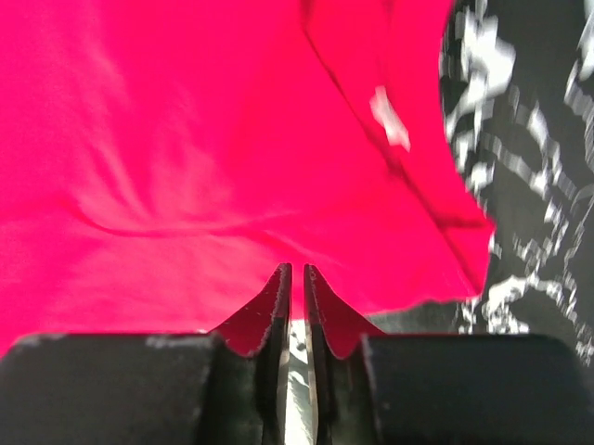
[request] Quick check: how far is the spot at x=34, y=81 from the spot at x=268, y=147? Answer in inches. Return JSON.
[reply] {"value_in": 6.0}
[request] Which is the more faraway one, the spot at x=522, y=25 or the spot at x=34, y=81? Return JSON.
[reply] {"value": "spot at x=34, y=81"}
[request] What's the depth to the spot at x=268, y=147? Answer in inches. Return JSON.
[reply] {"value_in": 8.6}
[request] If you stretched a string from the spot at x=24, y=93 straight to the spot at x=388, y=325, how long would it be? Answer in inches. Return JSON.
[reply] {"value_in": 11.0}
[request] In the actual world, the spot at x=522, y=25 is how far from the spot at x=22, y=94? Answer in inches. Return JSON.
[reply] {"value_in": 11.5}
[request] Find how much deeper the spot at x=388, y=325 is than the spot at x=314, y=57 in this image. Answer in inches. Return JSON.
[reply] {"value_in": 2.0}
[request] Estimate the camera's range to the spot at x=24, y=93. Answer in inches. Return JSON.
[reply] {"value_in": 8.9}
